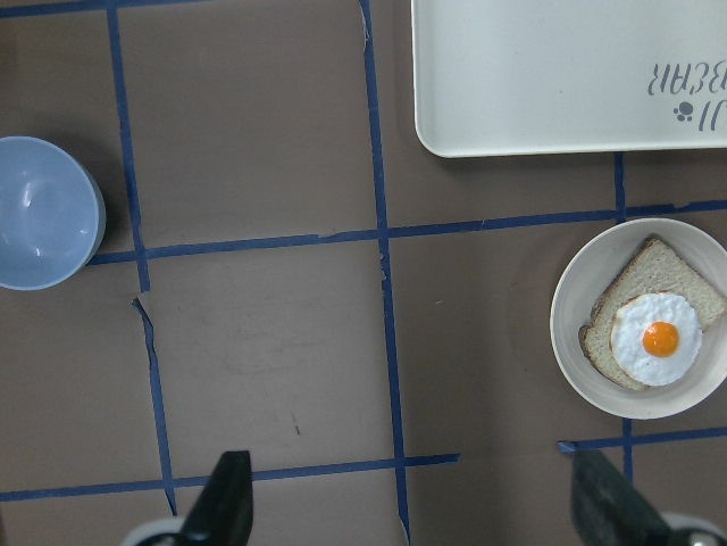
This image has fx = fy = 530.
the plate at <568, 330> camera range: 52.6 cm
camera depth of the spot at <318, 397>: 53.4 cm
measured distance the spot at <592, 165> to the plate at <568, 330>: 16.5 cm
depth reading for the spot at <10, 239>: 50.2 cm
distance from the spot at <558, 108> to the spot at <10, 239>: 54.2 cm
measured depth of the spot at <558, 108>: 51.2 cm
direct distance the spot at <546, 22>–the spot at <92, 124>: 44.6 cm
